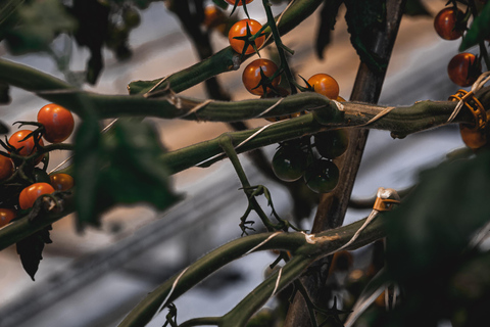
Q: distance between the unripe green tomato seen at (x=289, y=162) and the ripe tomato seen at (x=56, y=123) in millimeters? Digits only.
174
Tell me how wide the ripe tomato seen at (x=56, y=123) is. Answer in millimeters. Digits only.
29
How wide must the gripper open to fit around the unripe green tomato seen at (x=289, y=162) in millimeters? Digits only.
28
